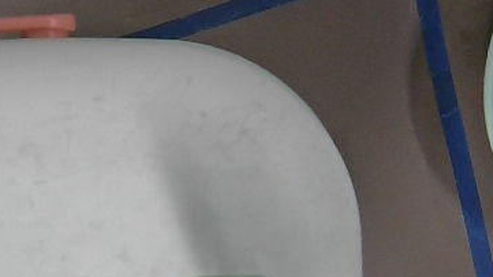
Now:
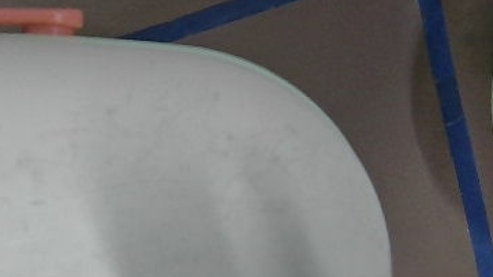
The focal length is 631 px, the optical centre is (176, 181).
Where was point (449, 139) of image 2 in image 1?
[445, 130]
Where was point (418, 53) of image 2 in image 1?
[415, 49]
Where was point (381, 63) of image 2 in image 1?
[380, 58]
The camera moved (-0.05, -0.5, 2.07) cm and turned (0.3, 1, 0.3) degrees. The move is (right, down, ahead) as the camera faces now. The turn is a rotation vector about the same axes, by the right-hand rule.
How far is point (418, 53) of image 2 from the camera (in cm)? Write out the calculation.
Same point in image 1: (415, 49)
Lens distortion: small
Corrected for the turn = (415, 49) rotated by (-0.3, -1, -0.3) degrees = (402, 52)
Disparity in x = 402 − 418 = -16 px
Pixels from centre = 402 − 176 = 226 px
Depth = (focal length × move right − pixels from centre × move ahead) / disparity = (631 × (-0.05) − 226 × 2.07) / (-16) = (-31.55 − 467.82) / (-16) = -499.37 / (-16) = 31.2 cm
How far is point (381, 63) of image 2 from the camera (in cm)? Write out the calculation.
Same point in image 1: (380, 58)
Lens distortion: small
Corrected for the turn = (380, 58) rotated by (-0.3, -1, -0.3) degrees = (367, 61)
Disparity in x = 367 − 381 = -14 px
Pixels from centre = 367 − 176 = 191 px
Depth = (focal length × move right − pixels from centre × move ahead) / disparity = (631 × (-0.05) − 191 × 2.07) / (-14) = (-31.55 − 395.37) / (-14) = -426.92 / (-14) = 30.5 cm
